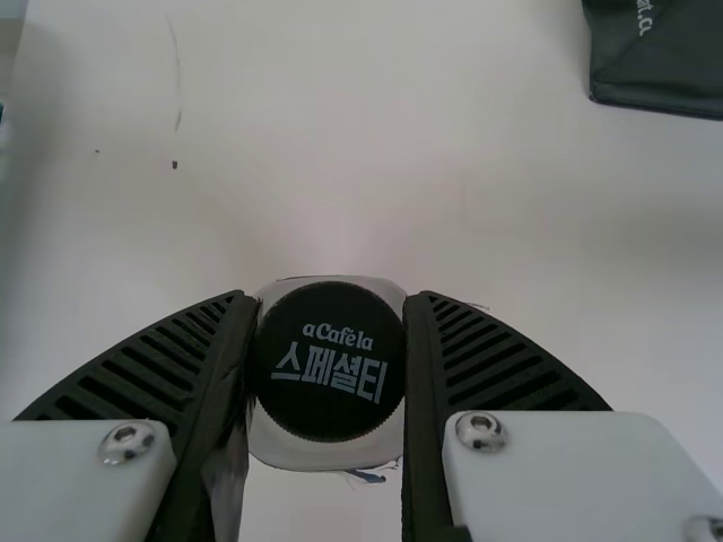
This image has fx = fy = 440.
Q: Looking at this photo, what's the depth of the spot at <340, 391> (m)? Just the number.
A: 0.103
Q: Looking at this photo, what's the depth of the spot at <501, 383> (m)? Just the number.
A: 0.086
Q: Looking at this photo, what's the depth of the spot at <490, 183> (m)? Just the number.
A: 0.373
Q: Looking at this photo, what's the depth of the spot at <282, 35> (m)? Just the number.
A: 0.376
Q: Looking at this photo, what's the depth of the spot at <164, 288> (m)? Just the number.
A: 0.316
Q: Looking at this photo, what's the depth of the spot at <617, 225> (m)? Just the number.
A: 0.381
